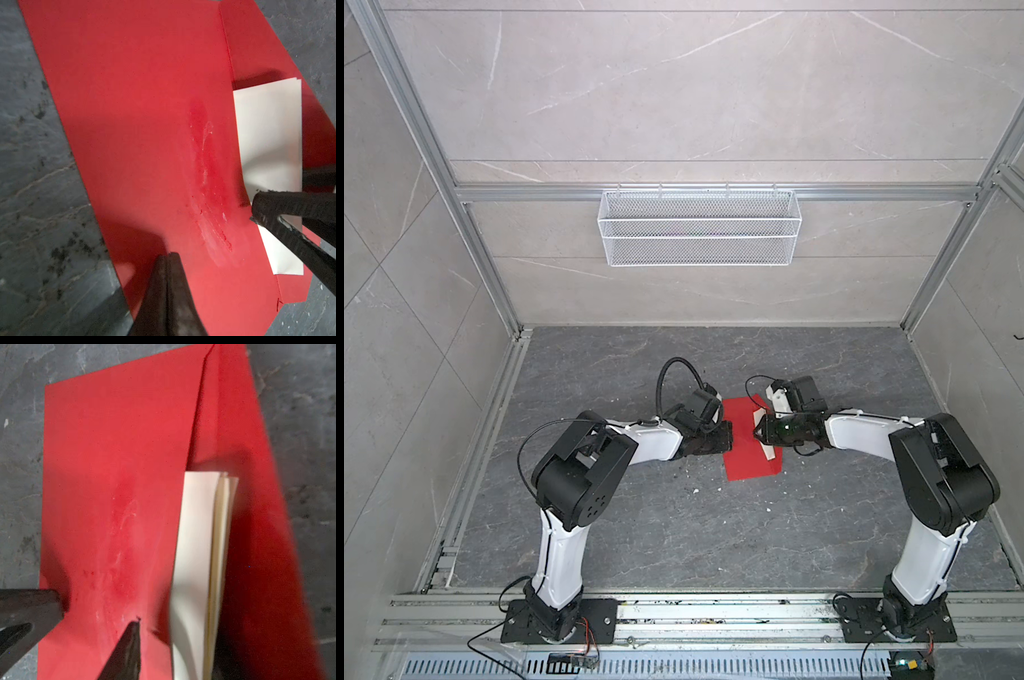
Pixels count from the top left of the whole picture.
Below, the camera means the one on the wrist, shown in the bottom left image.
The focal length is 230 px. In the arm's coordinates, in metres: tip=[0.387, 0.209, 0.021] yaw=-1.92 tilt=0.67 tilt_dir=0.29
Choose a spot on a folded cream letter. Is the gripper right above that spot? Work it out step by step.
Folded cream letter: pixel (200, 545)
Going straight down, the gripper lands at: (169, 631)
Offset right in the image ≈ 0.015 m
Offset up in the image ≈ 0.034 m
Image right, in the arm's axes = (cos(yaw), sin(yaw)) = (cos(-1.92), sin(-1.92)) = (-0.342, -0.940)
Image up, in the arm's axes = (-sin(yaw), cos(yaw)) = (0.940, -0.342)
Move = offset right × image right + offset up × image up = 0.015 × (-0.342, -0.940) + 0.034 × (0.940, -0.342) = (0.027, -0.026) m
Target = tip + move = (0.387, 0.209) + (0.027, -0.026) = (0.414, 0.183) m
Length of the move = √(0.027² + (-0.026)²) = 0.037 m
Lined up (within 0.02 m)? 0.037 ≥ 0.02, so no
